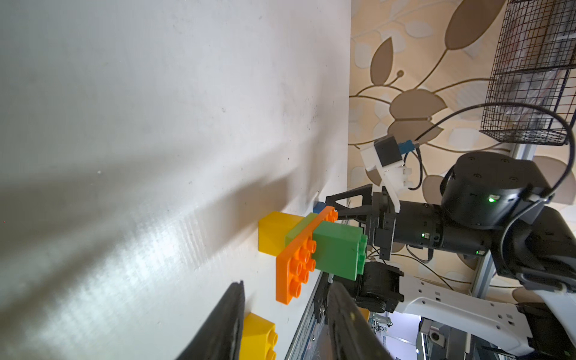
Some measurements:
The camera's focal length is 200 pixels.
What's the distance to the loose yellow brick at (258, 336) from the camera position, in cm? 17.4 centimeters.
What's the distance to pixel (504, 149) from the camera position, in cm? 51.1 centimeters.
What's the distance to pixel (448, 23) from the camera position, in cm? 48.3 centimeters.
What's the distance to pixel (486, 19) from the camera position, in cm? 45.4 centimeters.
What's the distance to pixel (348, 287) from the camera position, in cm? 44.1 centimeters.
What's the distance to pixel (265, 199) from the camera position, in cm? 20.7 centimeters.
